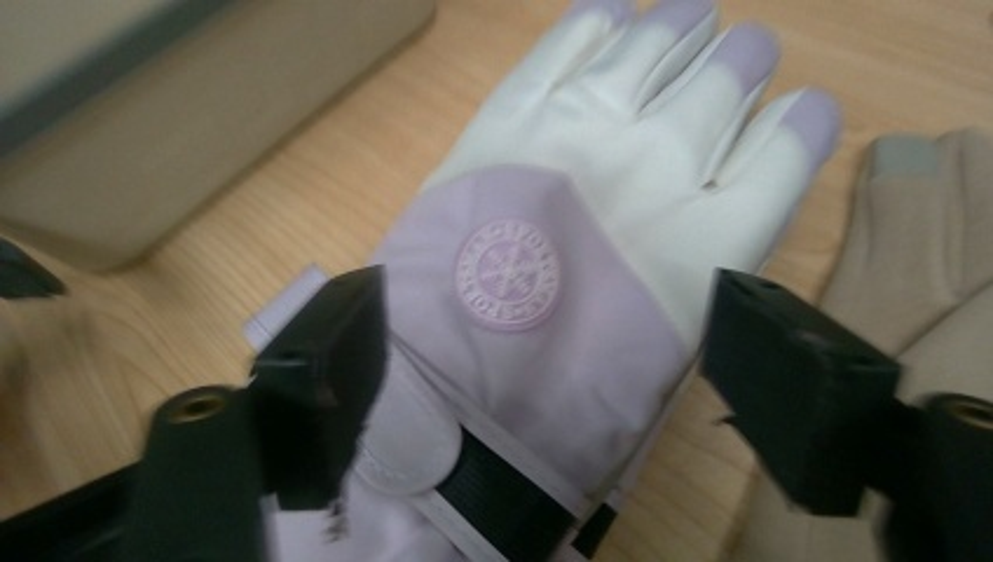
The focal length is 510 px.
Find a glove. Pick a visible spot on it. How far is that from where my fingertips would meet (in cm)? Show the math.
Where the fingertips would meet: pixel (535, 319), depth ≈ 11.2 cm
Glove: pixel (605, 190), depth ≈ 13.9 cm
Forward = object depth - fingertip depth = 13.9 - 11.2 = 2.7 cm
Right of the fingertips ≈ 2.1 cm
Down from the fingertips ≈ -3.3 cm
Straight-line distance = √(forward² + right² + down²) = √(2.7² + 2.1² + (-3.3)²) = 4.8 cm
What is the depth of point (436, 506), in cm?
11.1
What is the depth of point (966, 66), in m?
0.228
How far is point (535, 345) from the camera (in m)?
0.124
